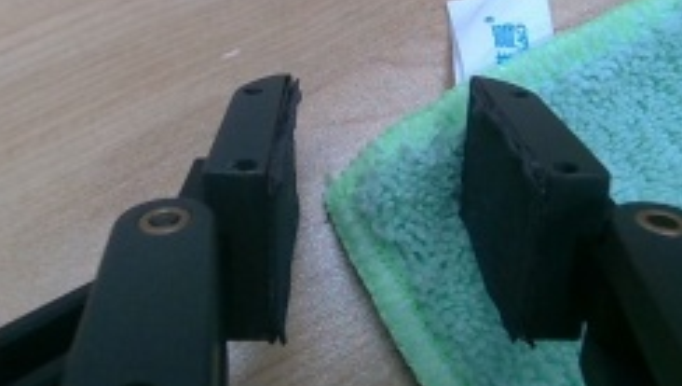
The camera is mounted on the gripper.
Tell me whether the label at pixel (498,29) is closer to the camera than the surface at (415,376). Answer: No.
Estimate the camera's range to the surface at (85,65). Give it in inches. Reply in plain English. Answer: The range from the camera to the surface at (85,65) is 4.7 in.
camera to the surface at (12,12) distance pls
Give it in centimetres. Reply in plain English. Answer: From the lens, the surface at (12,12) is about 12.3 cm away.
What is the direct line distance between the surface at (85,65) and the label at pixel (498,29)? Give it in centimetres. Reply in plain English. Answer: Taking depth into account, the surface at (85,65) and the label at pixel (498,29) are 8.5 cm apart.
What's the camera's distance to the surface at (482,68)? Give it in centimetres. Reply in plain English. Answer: Seen from the camera, the surface at (482,68) lies at a depth of 11.6 cm.
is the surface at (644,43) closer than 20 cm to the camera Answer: Yes.
